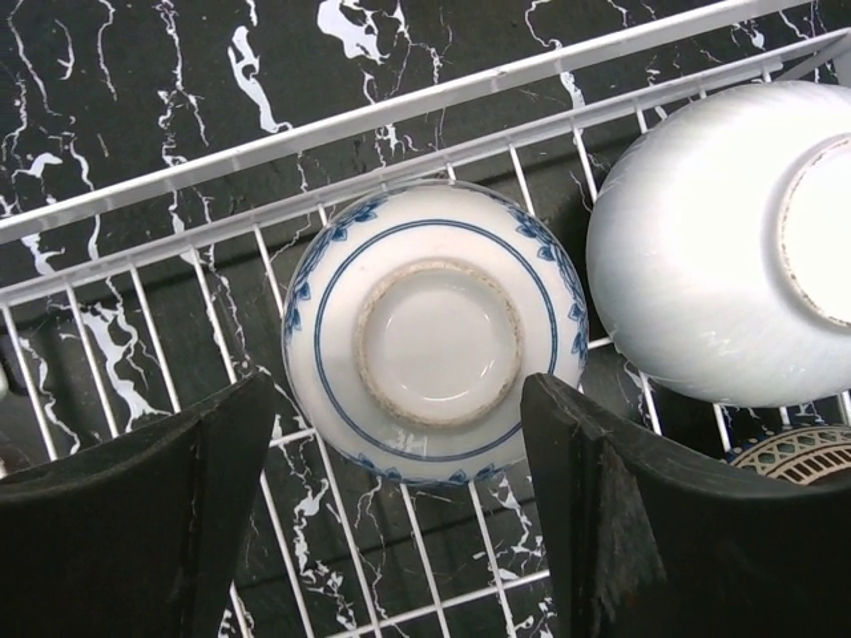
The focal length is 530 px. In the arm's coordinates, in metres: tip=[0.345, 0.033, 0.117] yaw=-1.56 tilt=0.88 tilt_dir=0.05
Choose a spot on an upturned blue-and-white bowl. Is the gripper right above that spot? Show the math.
Upturned blue-and-white bowl: at (436, 332)
Spot straight below the gripper: (398, 382)
Gap right in the image ≈ 0.011 m
Gap up in the image ≈ 0.015 m
Image right, in the arm's axes = (cos(yaw), sin(yaw)) = (cos(-1.56), sin(-1.56)) = (0.011, -1.000)
Image up, in the arm's axes = (-sin(yaw), cos(yaw)) = (1.000, 0.011)
Move = gap right × image right + gap up × image up = 0.011 × (0.011, -1.000) + 0.015 × (1.000, 0.011) = (0.015, -0.011) m
Target = tip + move = (0.345, 0.033) + (0.015, -0.011) = (0.360, 0.022) m
Distance to move = √(0.015² + (-0.011)²) = 0.019 m
Lined up (within 0.02 m)? 0.019 < 0.02, so yes
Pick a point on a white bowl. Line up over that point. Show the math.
White bowl: at (705, 253)
Spot straight below the gripper: (398, 382)
Gap right in the image ≈ 0.092 m
Gap up in the image ≈ 0.038 m
Image right, in the arm's axes = (cos(yaw), sin(yaw)) = (cos(-1.56), sin(-1.56)) = (0.011, -1.000)
Image up, in the arm's axes = (-sin(yaw), cos(yaw)) = (1.000, 0.011)
Move = gap right × image right + gap up × image up = 0.092 × (0.011, -1.000) + 0.038 × (1.000, 0.011) = (0.039, -0.092) m
Target = tip + move = (0.345, 0.033) + (0.039, -0.092) = (0.384, -0.059) m
Distance to move = √(0.039² + (-0.092)²) = 0.100 m
Lined up before moving (within 0.02 m)? 0.100 ≥ 0.02, so no
